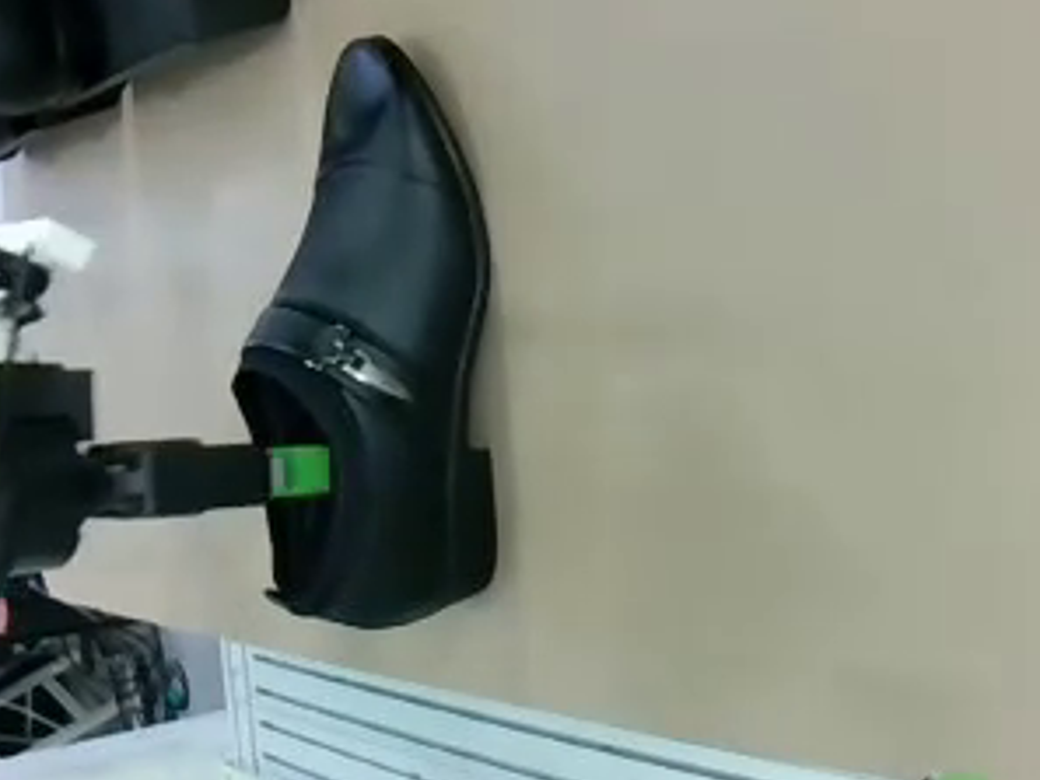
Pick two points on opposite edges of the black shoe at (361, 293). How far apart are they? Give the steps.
True size ≈ 27.4 cm
Opposite edges: (355, 43), (370, 624)
Size in the image = √((370 - 355)² + (624 - 43)²) = 581 px
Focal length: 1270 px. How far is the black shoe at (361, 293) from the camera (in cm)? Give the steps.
Depth = focal length · true size / size in the image = 1270 · 27.4 / 581 = 59.9 cm
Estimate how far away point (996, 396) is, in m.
0.39
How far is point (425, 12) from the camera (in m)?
0.59
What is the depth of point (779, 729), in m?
0.48
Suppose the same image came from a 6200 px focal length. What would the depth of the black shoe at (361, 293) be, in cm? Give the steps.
Depth = focal length · true size / size in the image = 6200 · 27.4 / 581 = 292.4 cm
